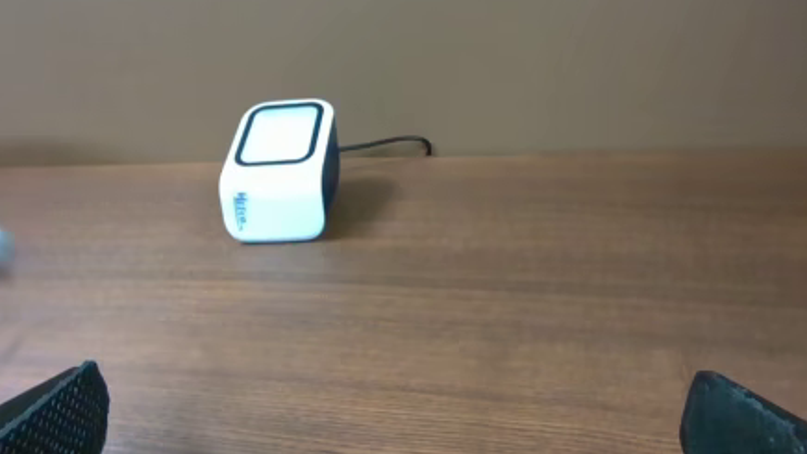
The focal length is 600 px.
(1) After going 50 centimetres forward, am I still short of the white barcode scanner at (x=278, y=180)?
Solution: no
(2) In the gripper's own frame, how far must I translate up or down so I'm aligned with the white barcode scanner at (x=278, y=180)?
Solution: down by 13.7 centimetres
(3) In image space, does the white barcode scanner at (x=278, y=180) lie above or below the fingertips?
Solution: above
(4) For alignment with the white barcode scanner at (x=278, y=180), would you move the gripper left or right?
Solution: left
